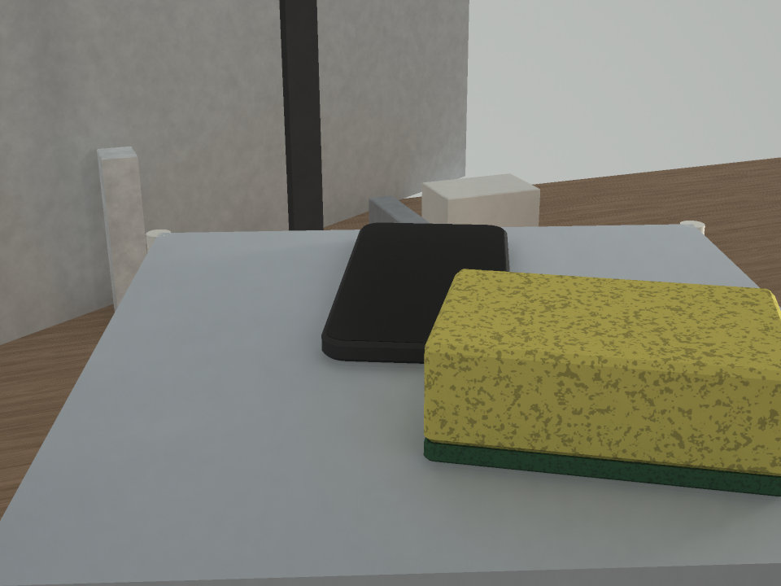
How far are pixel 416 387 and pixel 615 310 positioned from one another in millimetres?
76

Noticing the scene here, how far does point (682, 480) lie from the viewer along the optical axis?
0.961 feet

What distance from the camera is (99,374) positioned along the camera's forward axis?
0.366 meters

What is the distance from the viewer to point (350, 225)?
531.4 cm

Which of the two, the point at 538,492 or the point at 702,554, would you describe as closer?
the point at 702,554

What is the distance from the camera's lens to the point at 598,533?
0.274 meters

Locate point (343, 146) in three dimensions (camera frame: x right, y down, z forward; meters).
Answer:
(-0.239, -0.747, 5.261)

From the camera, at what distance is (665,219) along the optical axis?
211.89 inches

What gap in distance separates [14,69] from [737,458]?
3812 millimetres

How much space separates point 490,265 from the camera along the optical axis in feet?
1.465

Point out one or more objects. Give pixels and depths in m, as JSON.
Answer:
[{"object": "phone", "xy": [403, 286], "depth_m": 0.423}]

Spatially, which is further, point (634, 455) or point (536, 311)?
point (536, 311)

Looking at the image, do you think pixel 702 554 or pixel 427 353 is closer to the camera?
pixel 702 554

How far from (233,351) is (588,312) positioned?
0.138 m

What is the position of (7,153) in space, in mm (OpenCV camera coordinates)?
(-1399, -510, 3760)

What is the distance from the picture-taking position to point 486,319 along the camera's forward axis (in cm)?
31.2

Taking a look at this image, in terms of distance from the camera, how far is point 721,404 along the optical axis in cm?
28.2

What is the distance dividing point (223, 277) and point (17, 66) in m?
3.589
